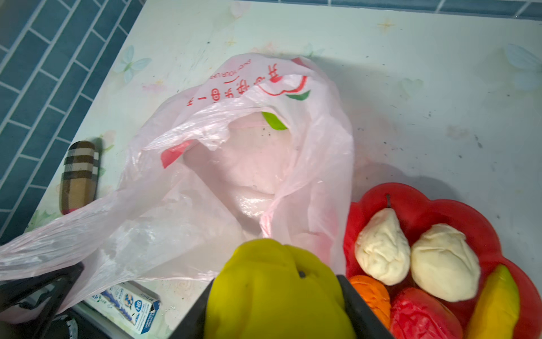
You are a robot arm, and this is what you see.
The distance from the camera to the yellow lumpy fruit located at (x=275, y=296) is 6.9 cm.
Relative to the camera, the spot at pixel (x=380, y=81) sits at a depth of 36.1 cm.
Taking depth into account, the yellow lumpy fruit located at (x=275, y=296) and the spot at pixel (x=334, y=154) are 13.1 cm apart.
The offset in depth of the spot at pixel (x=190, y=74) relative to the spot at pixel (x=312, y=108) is 29.9 cm.
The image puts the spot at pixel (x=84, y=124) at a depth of 50.9 cm.
